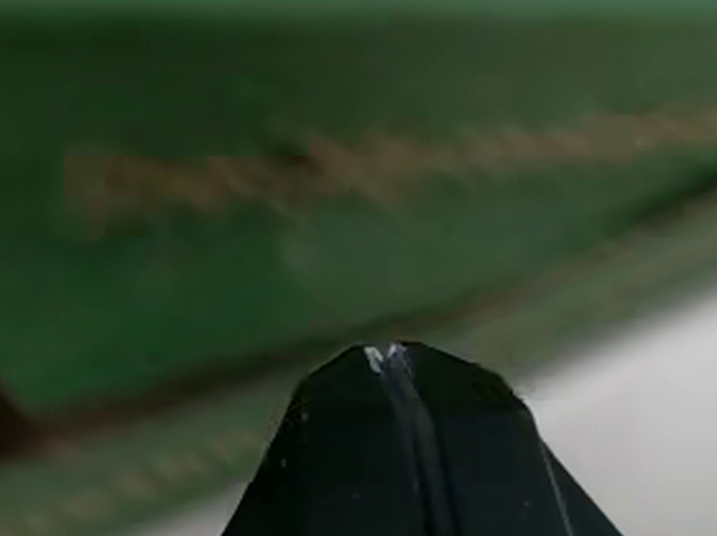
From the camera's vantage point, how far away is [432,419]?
7.5cm

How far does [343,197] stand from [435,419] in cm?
2.7

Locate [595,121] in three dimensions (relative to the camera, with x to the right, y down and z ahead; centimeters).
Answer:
(2.5, -1.6, 10.9)

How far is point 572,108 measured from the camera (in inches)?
4.09

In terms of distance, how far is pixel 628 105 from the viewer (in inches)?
4.36

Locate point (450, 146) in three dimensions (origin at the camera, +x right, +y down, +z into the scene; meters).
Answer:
(0.009, -0.012, 0.096)

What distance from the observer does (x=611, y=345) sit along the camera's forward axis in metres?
0.170

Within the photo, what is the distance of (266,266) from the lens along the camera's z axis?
0.313 feet

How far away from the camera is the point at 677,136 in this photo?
0.124 metres

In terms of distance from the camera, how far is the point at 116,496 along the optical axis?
0.113 meters

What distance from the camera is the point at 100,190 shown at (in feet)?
0.248

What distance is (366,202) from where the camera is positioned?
0.317ft

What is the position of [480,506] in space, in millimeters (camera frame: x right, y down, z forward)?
(8, 16, 68)
